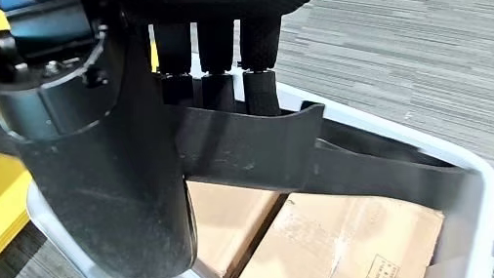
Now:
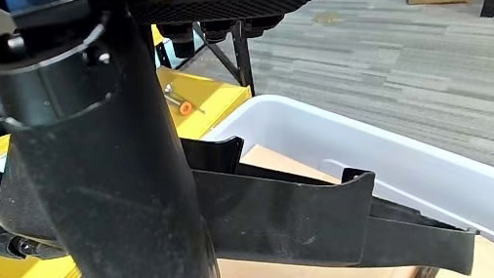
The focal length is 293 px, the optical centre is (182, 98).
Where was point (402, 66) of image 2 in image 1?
[311, 26]
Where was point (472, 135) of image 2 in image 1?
[355, 83]
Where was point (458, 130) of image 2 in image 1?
[345, 79]
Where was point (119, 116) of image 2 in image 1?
on the gripper
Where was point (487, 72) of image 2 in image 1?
[374, 31]
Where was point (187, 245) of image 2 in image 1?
on the gripper
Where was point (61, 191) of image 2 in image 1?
on the gripper
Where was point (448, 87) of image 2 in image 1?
[343, 44]
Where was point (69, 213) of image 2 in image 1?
on the gripper
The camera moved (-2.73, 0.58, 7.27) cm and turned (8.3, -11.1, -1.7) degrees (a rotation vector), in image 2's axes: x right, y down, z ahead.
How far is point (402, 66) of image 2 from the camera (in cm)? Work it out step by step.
Match in image 1: (311, 26)
Lens distortion: small
With the camera's turn undone = (311, 26) rotated by (-8.3, 11.1, 1.7) degrees = (383, 69)
Parallax in x = 383 - 402 = -19 px
Pixels from centre = 383 - 182 = 201 px
Depth = (focal length * move right - pixels from centre * move ahead) / parallax = (293 * (-2.73) - 201 * 7.27) / (-19) = (-799.89 - 1461.27) / (-19) = -2261.16 / (-19) = 119.0 cm
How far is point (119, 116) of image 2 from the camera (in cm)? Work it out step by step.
Match in image 1: it moves with the camera, so can't triangulate
Depth by eye ≈ 6.1 cm
